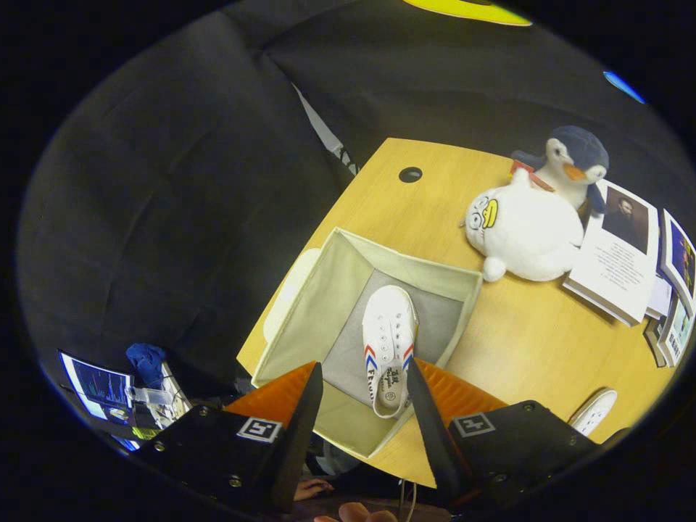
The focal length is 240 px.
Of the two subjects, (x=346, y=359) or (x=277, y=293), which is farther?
(x=277, y=293)

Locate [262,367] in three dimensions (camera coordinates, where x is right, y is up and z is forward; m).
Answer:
(-0.117, -0.161, 0.275)

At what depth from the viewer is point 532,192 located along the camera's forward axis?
10.28 inches

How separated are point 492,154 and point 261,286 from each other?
0.99m

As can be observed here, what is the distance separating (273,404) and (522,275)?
36.3cm

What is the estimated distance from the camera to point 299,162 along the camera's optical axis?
0.83 meters

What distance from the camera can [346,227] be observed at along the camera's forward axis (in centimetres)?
54.8

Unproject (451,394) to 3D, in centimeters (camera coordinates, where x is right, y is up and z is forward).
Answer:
(5.0, -7.4, 9.1)

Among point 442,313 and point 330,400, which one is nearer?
point 330,400

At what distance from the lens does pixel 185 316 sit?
2.541 feet

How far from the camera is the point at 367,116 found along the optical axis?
2.087 feet

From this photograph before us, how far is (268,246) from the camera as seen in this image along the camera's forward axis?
0.92 meters

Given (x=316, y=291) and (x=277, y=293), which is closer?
(x=316, y=291)

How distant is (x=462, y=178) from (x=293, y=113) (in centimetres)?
66.9

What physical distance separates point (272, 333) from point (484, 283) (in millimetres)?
443

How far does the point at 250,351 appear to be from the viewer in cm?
50.1

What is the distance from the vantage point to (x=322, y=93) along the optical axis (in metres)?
0.62

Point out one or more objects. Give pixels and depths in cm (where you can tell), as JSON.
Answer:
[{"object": "white plush toy", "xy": [523, 232], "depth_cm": 26.2}, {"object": "lit screen", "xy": [97, 386]}, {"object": "wooden table", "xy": [530, 341], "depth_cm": 27.1}, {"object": "penguin plush", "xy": [570, 167]}, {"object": "storage box", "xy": [298, 319], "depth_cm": 30.5}]
